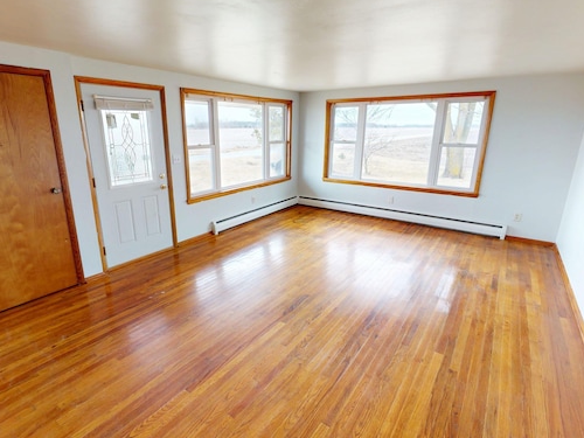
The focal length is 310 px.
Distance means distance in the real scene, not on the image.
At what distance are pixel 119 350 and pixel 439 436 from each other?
6.90ft

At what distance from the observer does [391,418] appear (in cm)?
178

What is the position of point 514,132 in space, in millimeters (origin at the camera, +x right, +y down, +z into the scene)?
(3005, -1183, 4385)

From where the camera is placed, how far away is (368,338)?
2.45 metres

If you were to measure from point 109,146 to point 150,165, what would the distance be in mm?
518

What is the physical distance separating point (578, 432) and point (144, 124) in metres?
4.27

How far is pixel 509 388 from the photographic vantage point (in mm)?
2037

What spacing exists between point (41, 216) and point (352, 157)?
4789mm

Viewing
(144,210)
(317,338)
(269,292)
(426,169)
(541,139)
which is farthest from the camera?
(426,169)

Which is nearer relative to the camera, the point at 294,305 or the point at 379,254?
the point at 294,305

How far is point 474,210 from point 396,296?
8.69 feet

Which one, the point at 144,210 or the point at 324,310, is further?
the point at 144,210

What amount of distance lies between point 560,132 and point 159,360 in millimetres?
5198

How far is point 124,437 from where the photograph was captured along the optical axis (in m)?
1.58

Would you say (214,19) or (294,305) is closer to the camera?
(214,19)

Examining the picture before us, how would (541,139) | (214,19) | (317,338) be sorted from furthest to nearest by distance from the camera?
(541,139) > (317,338) > (214,19)

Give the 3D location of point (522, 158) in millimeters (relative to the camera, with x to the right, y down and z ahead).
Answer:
(3116, -833, 4400)

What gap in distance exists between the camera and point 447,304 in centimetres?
297

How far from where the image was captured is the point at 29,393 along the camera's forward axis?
180cm

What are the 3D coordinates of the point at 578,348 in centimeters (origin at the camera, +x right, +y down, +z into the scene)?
(210, 95, 244)

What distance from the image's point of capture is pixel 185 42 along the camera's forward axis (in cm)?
230

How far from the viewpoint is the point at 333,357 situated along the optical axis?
87.3 inches

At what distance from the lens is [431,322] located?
2675 millimetres
